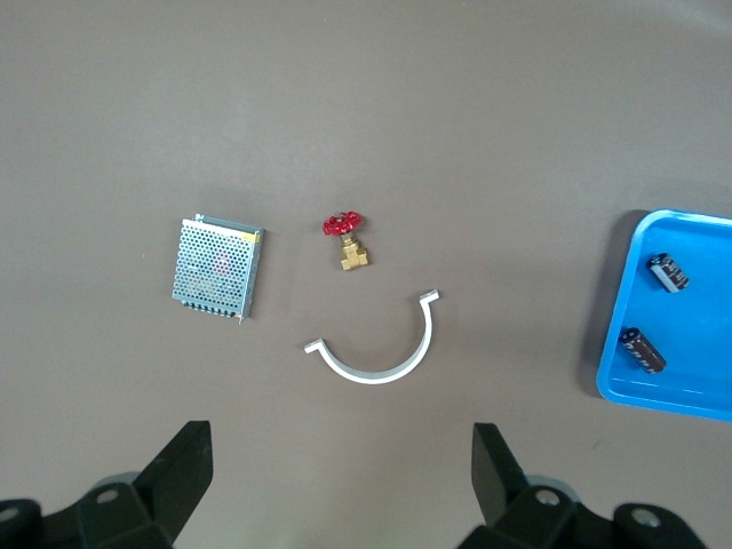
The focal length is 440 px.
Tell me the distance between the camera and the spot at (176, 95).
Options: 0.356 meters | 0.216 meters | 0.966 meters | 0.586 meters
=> 0.586 meters
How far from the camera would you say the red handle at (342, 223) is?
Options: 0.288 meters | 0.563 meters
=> 0.563 meters
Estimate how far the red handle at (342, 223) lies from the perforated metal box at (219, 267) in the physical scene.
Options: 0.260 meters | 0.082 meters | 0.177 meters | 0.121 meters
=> 0.177 meters
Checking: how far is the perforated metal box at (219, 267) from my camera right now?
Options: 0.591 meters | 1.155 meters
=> 0.591 meters
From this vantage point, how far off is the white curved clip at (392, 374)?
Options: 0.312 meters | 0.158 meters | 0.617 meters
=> 0.617 meters
